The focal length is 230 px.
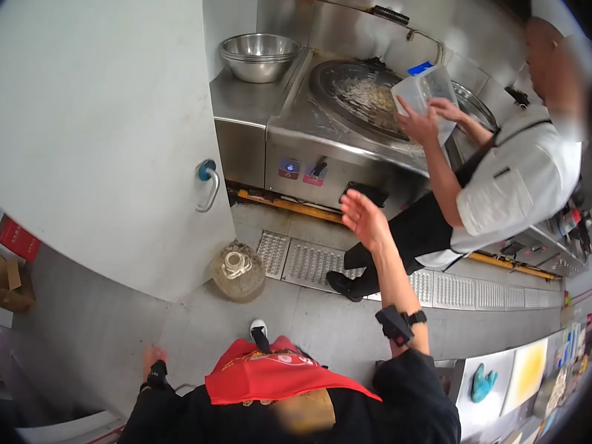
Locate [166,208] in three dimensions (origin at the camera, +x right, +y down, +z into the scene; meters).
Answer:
(-0.378, -0.035, 0.588)

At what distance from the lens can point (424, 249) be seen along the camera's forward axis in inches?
31.55

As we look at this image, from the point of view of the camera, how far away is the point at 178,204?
2.009 ft

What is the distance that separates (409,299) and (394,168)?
750 mm

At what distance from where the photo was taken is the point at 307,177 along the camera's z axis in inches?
44.14

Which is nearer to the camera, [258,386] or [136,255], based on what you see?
[258,386]

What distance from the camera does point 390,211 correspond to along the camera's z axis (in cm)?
113.7

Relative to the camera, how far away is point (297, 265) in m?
1.490

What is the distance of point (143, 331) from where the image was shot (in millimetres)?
1213

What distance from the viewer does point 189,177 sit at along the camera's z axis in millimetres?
553

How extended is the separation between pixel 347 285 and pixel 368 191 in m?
0.653

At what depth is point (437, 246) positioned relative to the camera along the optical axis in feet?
2.507

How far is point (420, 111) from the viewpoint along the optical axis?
0.525 m

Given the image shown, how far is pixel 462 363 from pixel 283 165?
119.1 centimetres

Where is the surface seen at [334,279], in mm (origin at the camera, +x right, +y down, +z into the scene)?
(255, 383, 1468)

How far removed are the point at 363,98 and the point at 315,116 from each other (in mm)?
326

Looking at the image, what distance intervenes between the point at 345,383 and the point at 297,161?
94.8cm

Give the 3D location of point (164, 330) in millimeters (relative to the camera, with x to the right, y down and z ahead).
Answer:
(-892, 770, 1251)

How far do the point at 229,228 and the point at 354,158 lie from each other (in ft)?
2.139
